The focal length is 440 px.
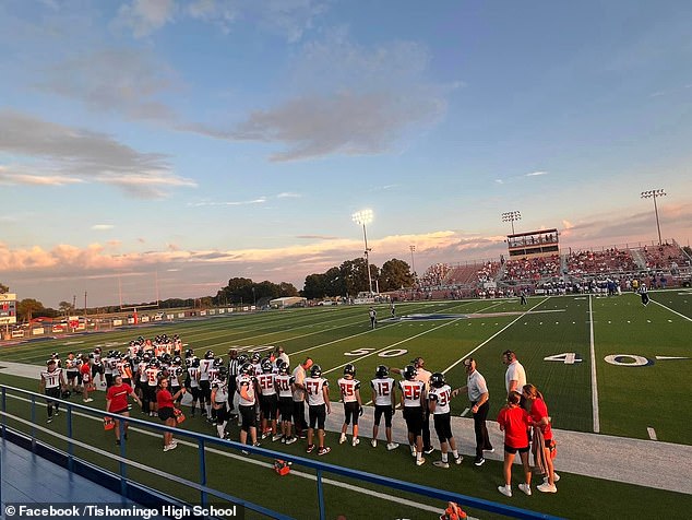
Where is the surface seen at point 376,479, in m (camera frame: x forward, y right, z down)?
(2.88, 0.20, 1.43)

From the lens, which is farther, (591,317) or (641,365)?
(591,317)

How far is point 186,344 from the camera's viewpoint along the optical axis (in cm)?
2666

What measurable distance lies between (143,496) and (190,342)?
77.9ft

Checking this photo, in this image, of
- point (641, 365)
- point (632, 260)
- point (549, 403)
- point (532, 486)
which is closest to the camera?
point (532, 486)

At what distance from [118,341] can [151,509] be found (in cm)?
3053

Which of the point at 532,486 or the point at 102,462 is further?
the point at 102,462

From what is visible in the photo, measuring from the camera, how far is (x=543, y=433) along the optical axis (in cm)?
636

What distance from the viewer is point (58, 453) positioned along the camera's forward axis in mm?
6820

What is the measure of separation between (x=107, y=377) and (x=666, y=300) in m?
34.3

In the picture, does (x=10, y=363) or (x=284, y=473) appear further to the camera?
(x=10, y=363)

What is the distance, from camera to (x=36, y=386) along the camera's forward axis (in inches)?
663

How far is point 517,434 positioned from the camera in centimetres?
611

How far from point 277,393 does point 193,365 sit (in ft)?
10.3

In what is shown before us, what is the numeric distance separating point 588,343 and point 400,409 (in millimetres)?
10063

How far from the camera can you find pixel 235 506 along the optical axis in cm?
436

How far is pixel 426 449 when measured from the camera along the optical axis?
7684mm

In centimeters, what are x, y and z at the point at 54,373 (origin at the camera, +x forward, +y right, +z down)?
(1193, -789, 305)

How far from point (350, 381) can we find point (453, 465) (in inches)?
87.1

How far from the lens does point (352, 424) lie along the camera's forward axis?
365 inches

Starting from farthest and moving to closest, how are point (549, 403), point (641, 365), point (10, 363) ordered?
point (10, 363) → point (641, 365) → point (549, 403)

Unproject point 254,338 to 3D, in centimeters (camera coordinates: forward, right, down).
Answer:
(2669, -551, 471)

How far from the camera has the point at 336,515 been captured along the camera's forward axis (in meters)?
5.81
